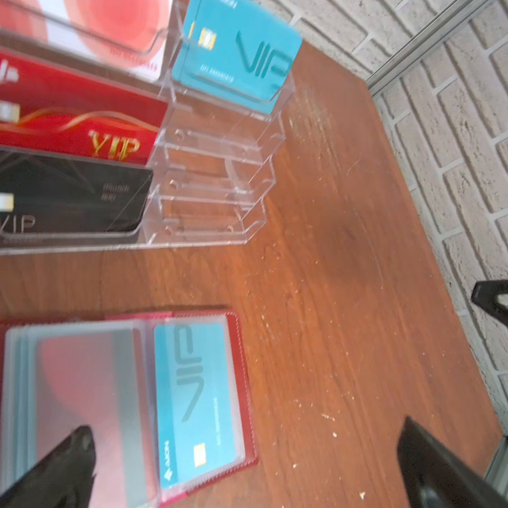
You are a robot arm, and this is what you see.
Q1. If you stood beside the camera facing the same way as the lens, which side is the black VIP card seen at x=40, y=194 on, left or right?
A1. left

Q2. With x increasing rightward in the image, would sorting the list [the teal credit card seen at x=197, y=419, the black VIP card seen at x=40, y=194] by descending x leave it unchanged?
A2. yes

